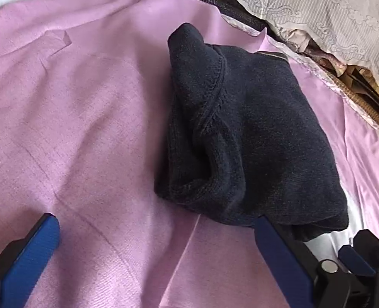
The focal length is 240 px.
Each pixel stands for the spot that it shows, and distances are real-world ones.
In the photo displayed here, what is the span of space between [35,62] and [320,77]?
540 mm

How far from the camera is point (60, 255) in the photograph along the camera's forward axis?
9.2 centimetres

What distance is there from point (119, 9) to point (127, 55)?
15.3cm

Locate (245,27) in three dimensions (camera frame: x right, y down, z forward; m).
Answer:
(0.138, -0.288, 0.487)

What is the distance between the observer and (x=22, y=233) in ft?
0.29

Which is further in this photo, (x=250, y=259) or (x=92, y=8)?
(x=92, y=8)

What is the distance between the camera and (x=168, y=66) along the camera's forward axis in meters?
0.24

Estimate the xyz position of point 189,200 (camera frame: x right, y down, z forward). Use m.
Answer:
(0.000, 0.026, 0.135)

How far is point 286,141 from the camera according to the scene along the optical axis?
0.556 feet

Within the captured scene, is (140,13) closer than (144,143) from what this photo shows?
No

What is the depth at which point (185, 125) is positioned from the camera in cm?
17.0

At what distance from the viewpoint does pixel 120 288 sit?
3.80 inches

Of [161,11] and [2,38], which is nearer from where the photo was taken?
[2,38]

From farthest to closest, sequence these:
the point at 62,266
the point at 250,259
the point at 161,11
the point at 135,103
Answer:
the point at 161,11, the point at 135,103, the point at 250,259, the point at 62,266

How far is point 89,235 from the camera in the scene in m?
0.10

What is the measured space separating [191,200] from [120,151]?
53 mm

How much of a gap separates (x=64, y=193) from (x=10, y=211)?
0.03m

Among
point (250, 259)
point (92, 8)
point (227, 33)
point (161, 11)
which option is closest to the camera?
point (250, 259)

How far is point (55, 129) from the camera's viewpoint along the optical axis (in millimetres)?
133

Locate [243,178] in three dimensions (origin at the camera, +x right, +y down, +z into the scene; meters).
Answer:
(0.034, 0.015, 0.146)

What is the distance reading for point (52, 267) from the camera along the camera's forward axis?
0.287ft

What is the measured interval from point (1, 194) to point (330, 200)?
21.3cm

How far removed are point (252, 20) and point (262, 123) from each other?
51.9cm
